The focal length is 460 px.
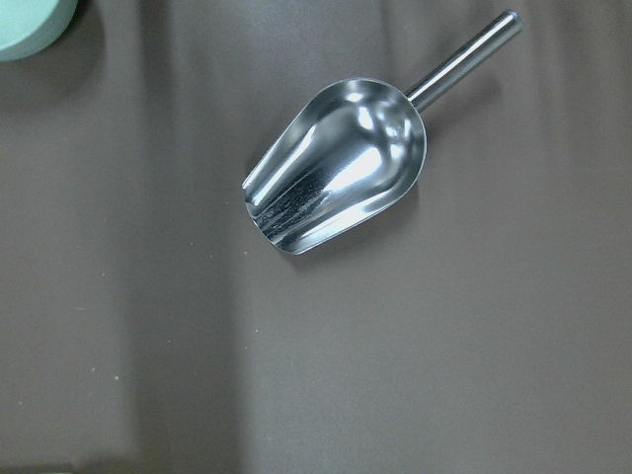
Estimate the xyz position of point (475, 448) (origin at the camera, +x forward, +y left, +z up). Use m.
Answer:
(0.363, -0.126, -0.170)

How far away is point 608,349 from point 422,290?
157mm

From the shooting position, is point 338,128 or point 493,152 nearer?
point 338,128

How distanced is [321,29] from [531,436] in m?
0.368

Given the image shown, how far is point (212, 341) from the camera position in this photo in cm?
36.3

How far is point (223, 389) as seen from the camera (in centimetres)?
36.3

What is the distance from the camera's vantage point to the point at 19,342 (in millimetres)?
362

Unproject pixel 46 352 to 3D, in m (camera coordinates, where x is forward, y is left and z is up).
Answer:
(0.362, 0.215, -0.093)

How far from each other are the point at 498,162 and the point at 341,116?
13.5cm

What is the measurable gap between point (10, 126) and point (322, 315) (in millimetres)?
292

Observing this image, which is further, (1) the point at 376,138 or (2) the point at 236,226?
(2) the point at 236,226

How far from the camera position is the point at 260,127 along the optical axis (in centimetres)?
36.6

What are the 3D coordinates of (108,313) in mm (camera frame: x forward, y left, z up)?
(363, 166, -62)

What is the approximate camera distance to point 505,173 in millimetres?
367

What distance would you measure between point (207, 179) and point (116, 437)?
0.218m

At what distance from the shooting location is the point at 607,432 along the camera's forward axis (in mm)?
364

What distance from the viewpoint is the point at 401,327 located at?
0.365 meters

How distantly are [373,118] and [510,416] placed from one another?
25.8cm

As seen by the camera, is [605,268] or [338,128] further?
[605,268]

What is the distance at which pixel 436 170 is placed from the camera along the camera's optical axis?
366mm

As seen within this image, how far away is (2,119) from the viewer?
0.364 m
